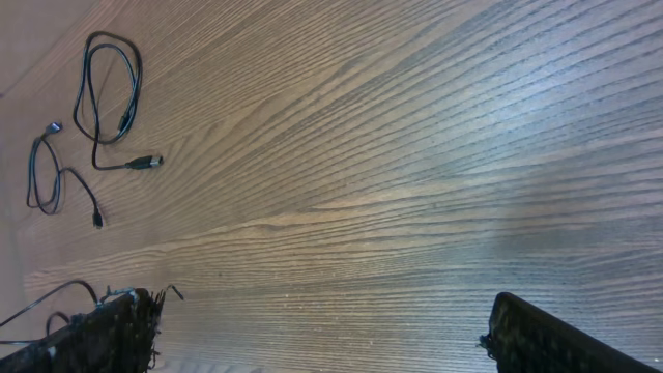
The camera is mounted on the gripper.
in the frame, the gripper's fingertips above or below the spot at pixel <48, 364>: above
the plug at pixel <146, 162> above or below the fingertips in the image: above
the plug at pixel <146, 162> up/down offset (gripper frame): down: 8.5cm
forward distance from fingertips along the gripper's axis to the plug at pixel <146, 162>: 34.2cm
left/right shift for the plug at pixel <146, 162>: left: 24.3cm
